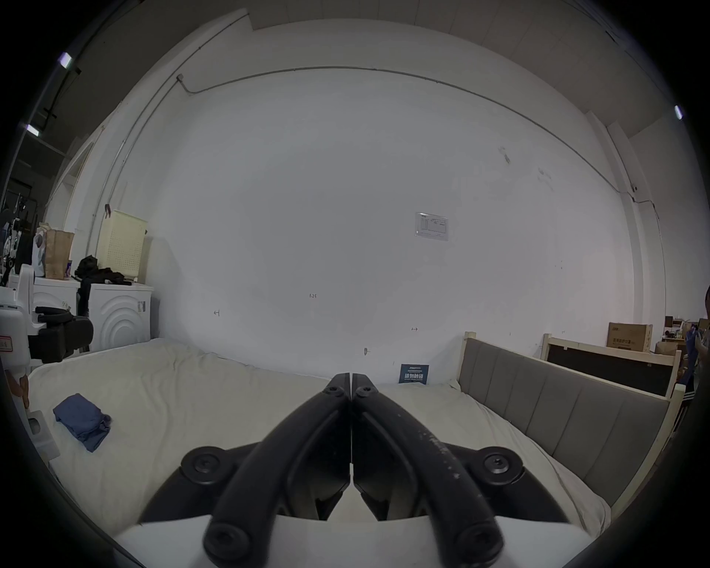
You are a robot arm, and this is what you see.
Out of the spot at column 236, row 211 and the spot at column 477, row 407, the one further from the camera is the spot at column 236, row 211.
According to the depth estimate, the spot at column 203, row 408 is 53.2 cm from the camera.
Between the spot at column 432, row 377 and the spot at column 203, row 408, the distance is 120.1 cm.
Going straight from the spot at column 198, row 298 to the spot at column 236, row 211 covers 65.3 cm.
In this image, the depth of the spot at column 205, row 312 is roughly 116.7 cm.
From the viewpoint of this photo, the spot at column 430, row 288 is 120.1 cm away.
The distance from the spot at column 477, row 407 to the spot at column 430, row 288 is 71.6 cm.
